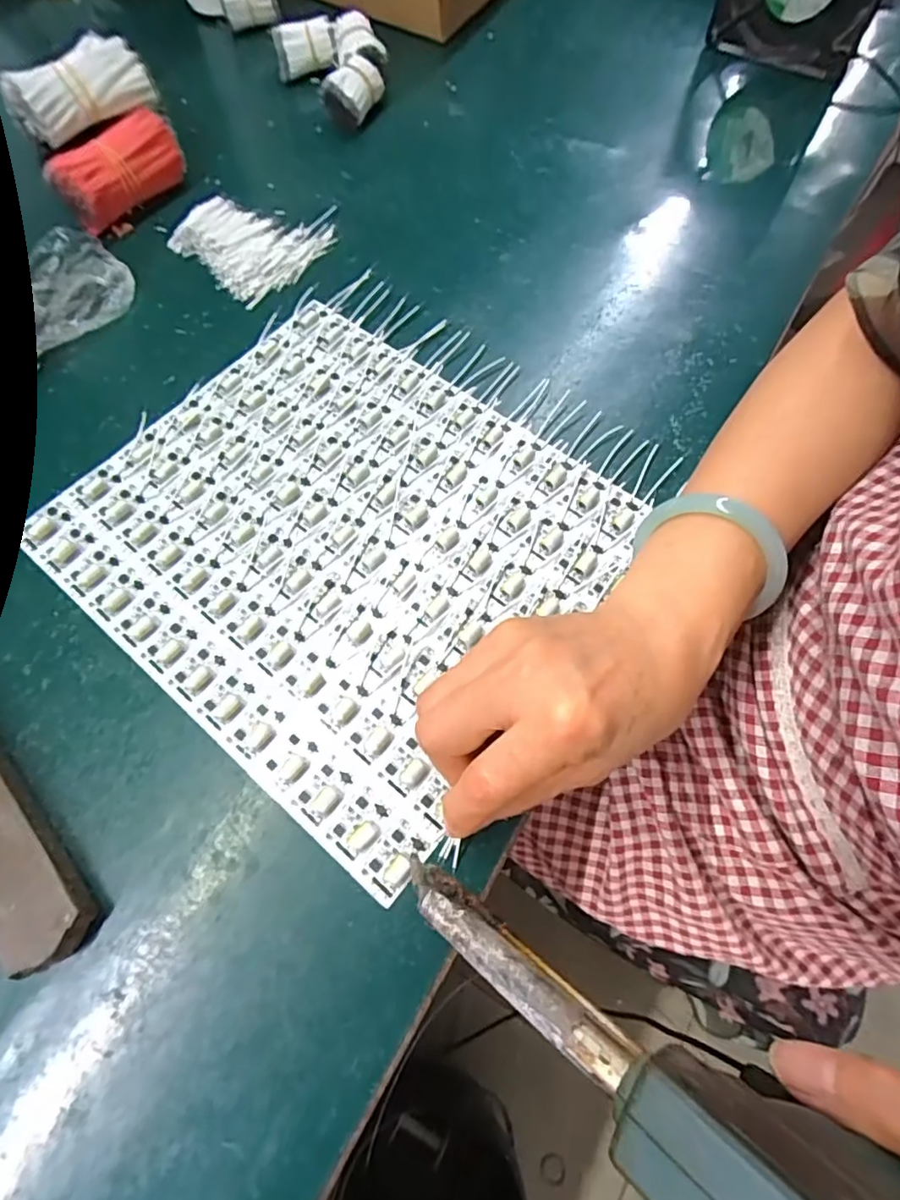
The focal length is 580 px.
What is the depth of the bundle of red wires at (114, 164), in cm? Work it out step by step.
Edge pixels: (66, 201), (174, 132)
Actual span ≈ 9.4 cm
Span in pixels = √((174 − 66)² + (201 − 132)²) = 128 px
Distance = focal length × actual span / span in pixels = 580 × 9.4 / 128 = 42.6 cm
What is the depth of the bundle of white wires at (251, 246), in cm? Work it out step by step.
Edge pixels: (198, 204), (298, 281)
Actual span ≈ 9.2 cm
Span in pixels = √((298 − 198)² + (281 − 204)²) = 126 px
Distance = focal length × actual span / span in pixels = 580 × 9.2 / 126 = 42.3 cm
